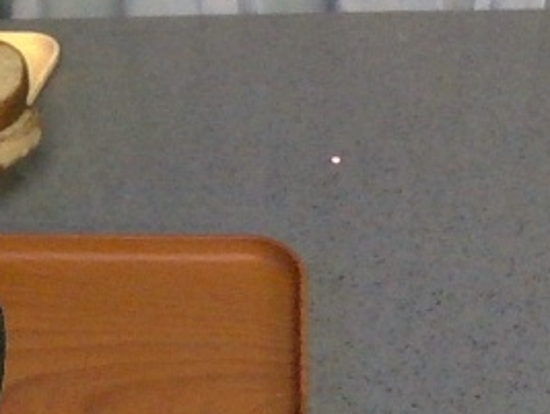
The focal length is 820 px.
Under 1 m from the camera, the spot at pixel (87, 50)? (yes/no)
Yes.

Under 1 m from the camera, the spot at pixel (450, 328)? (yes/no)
Yes.

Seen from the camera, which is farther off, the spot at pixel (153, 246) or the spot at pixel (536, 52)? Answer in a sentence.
It's the spot at pixel (536, 52).

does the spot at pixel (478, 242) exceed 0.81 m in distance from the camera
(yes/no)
No.

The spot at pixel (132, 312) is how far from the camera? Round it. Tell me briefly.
0.43 m or so.

